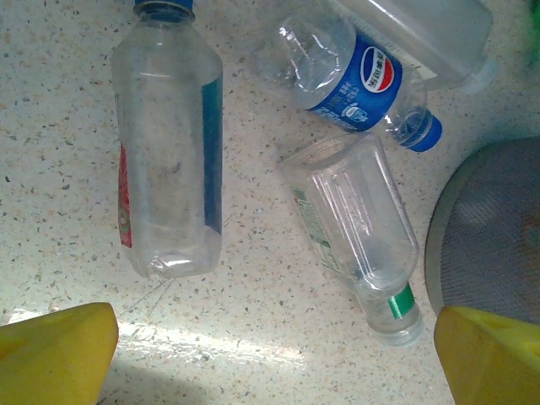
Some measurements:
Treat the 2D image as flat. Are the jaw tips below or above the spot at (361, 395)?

above

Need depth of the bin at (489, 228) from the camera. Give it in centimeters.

25.3

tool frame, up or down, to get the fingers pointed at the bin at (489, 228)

down

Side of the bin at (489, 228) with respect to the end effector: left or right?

right

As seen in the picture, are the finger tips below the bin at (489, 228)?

yes

